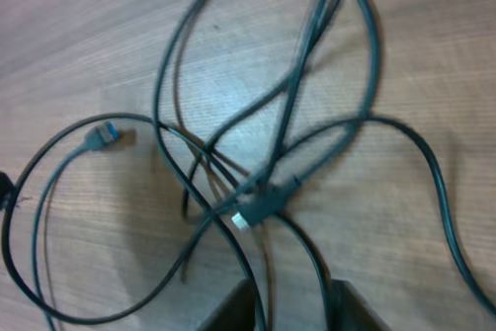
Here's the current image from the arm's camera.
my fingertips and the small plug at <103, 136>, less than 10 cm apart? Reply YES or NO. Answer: NO
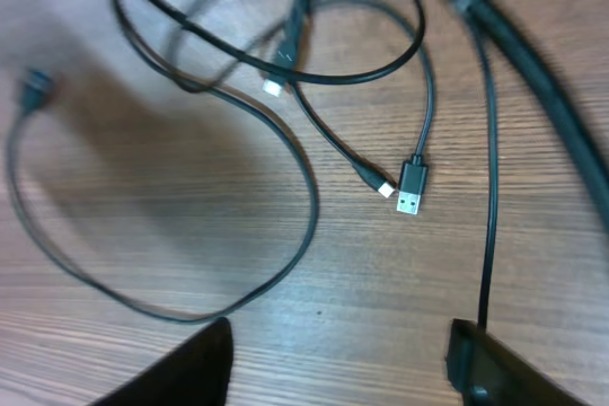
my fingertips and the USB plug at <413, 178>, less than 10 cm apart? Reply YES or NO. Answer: NO
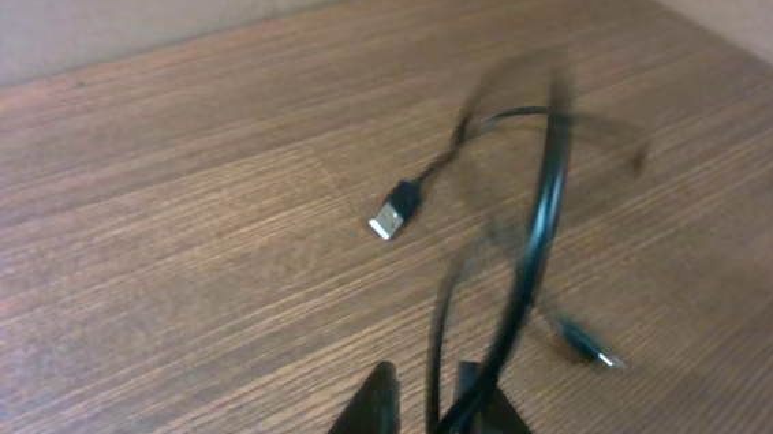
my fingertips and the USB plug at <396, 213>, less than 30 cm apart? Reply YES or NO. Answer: YES
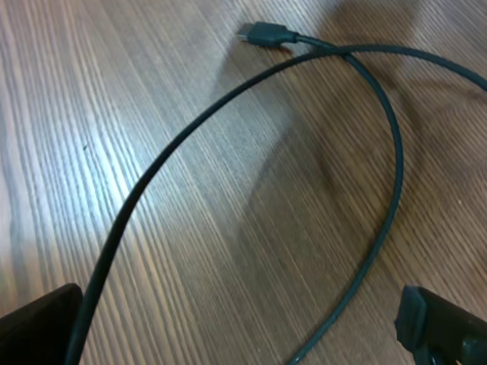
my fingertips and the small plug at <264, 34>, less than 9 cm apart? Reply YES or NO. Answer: NO
